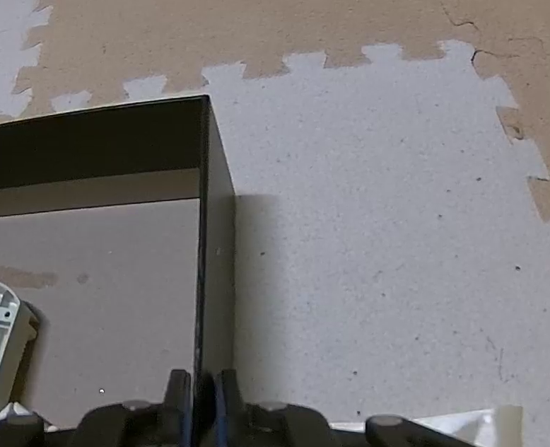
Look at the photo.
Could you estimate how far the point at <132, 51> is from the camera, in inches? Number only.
12.8
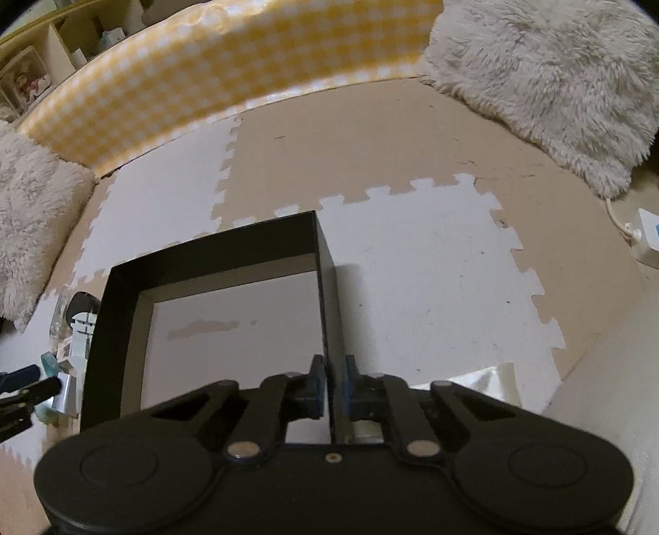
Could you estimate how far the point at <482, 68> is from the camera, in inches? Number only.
11.3
